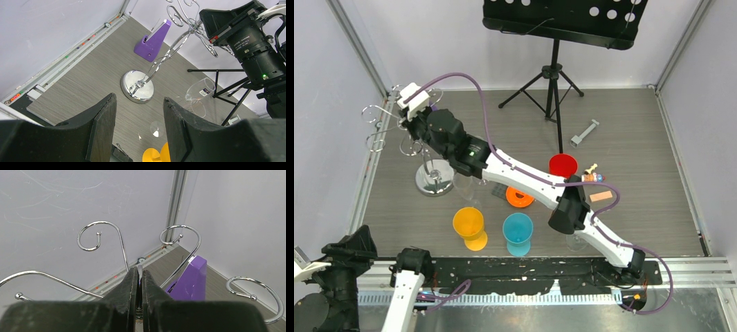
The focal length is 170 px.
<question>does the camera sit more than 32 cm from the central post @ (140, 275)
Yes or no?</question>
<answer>no</answer>
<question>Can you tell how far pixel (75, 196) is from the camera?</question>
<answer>39.0 cm</answer>
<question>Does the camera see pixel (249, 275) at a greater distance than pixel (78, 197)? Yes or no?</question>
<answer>yes</answer>
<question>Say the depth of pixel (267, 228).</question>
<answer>45.8 cm</answer>
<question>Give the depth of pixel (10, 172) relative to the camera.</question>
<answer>28.9 cm</answer>
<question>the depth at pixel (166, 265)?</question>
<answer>63.2 cm</answer>
